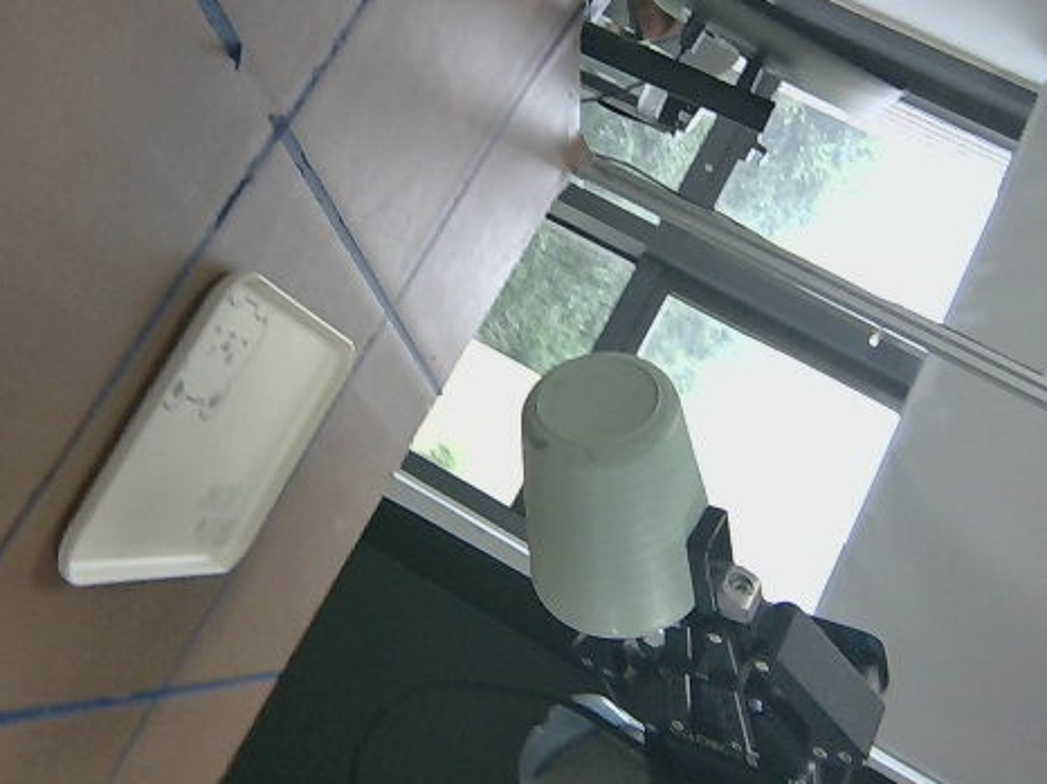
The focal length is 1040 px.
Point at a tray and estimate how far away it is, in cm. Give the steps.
Location: (201, 459)
Edges: (129, 583), (300, 303)
Span in pixels = sqrt((300 - 129)^2 + (583 - 303)^2) = 328 px
Actual span: about 23.0 cm
Distance from the camera = focal length * actual span / span in pixels = 1040 * 23.0 / 328 = 72.9 cm
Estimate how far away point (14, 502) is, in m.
0.57
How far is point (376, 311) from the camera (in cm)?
99.6
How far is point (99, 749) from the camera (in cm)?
86.4
